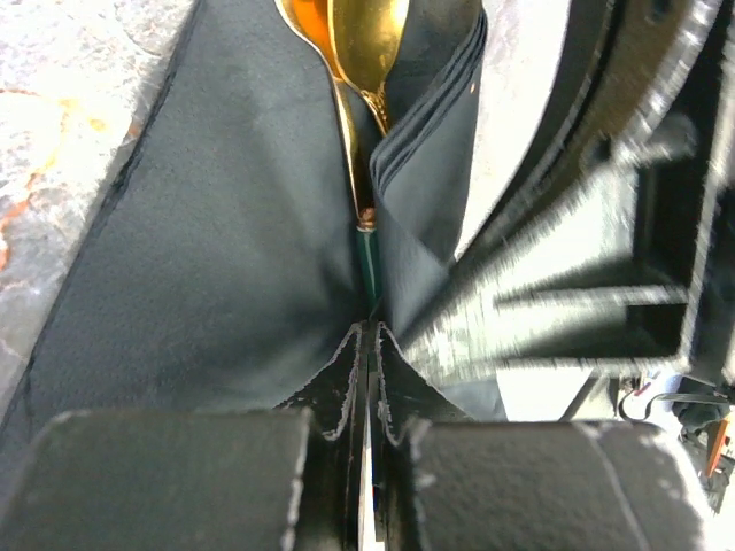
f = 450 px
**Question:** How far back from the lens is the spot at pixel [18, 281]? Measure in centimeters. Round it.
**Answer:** Approx. 9 centimeters.

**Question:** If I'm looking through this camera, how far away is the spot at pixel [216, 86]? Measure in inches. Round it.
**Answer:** Approx. 4 inches.

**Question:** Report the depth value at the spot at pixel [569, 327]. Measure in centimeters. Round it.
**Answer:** Approx. 13 centimeters.

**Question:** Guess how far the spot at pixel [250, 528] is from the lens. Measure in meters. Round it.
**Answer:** Approx. 0.03 meters.

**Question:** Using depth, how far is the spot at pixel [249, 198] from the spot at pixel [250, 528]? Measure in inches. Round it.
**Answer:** Approx. 4 inches.

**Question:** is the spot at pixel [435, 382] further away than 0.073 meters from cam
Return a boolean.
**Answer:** True

